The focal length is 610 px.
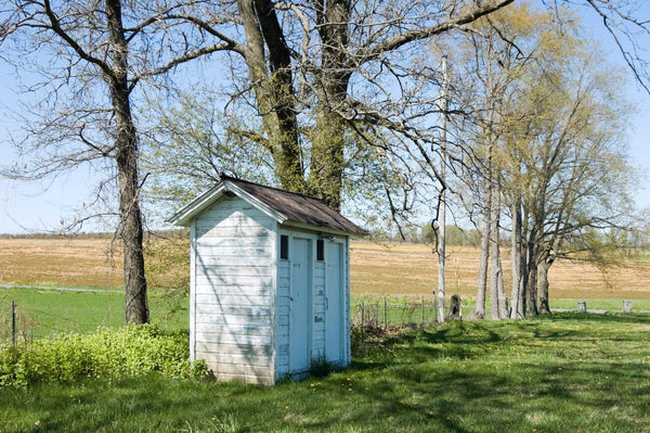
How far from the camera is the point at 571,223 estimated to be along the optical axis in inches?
1282

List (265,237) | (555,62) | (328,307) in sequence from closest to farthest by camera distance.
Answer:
(265,237) < (328,307) < (555,62)

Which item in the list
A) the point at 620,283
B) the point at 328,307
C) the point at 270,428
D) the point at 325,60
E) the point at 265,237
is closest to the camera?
the point at 270,428

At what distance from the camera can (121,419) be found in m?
6.88

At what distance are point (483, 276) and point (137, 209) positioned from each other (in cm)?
2127

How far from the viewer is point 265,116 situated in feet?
50.3

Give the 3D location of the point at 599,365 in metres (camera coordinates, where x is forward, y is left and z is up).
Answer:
(11.18, -5.01, -2.71)

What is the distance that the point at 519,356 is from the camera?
12883 millimetres

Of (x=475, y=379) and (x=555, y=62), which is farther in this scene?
(x=555, y=62)

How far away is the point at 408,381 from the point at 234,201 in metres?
3.98

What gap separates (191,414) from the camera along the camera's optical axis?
23.4ft

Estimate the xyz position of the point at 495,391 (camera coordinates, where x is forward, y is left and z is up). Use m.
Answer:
(8.84, -2.46, -2.51)

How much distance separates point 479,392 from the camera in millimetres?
8781

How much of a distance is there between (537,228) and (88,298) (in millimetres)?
27139

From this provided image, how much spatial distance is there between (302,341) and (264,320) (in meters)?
1.17

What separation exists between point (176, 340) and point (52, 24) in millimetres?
6240

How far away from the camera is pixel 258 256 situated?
31.4ft

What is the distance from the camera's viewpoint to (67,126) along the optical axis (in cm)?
1281

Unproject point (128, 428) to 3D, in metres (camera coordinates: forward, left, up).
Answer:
(6.48, 2.08, -2.23)

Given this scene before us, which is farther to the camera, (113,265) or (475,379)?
(113,265)

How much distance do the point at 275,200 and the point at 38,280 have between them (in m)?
47.6

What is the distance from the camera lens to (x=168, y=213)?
15.1m

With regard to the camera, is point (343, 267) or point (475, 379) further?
point (343, 267)
